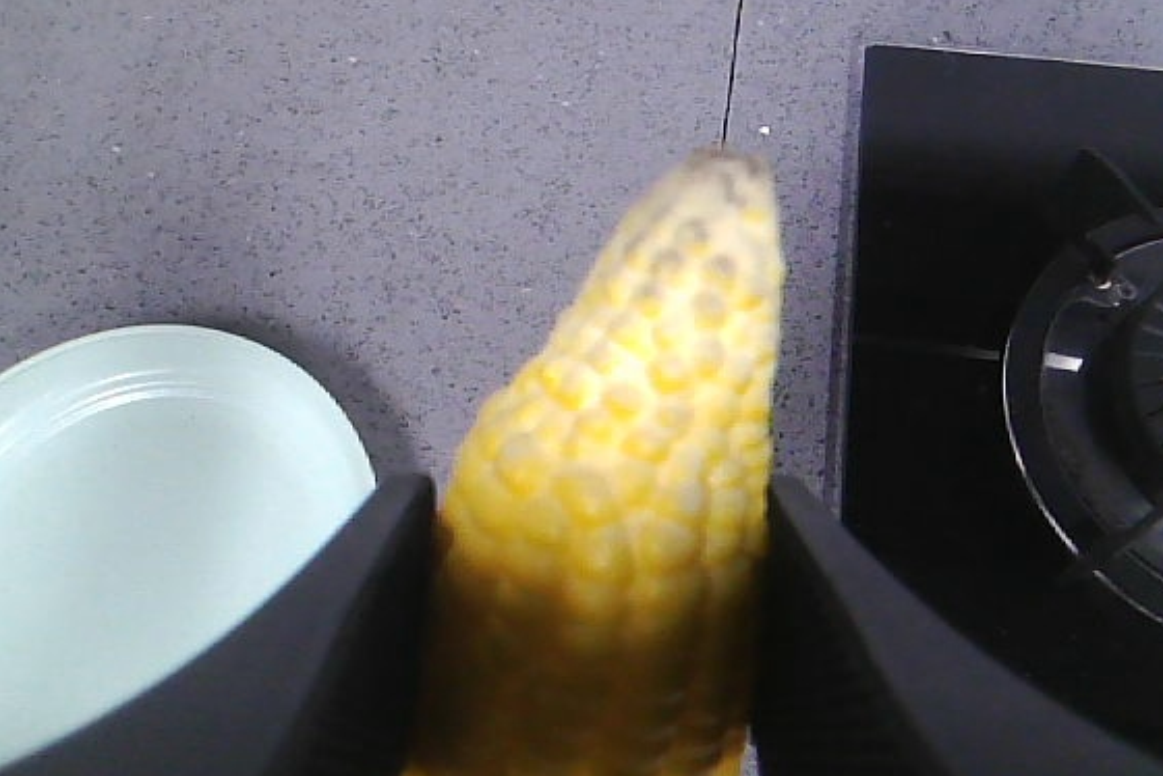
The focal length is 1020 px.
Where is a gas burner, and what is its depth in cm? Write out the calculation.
Location: (1130, 353)
Endpoints: (1130, 183), (1130, 602)
Size in the image = 602 - 183 = 419 px
Real size ≈ 15.1 cm
Depth = focal length · real size / size in the image = 1020 · 15.1 / 419 = 36.8 cm
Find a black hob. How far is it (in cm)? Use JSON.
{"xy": [1047, 467], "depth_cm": 38.7}
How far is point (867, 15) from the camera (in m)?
0.497
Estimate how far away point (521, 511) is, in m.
0.103
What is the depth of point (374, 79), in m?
0.491
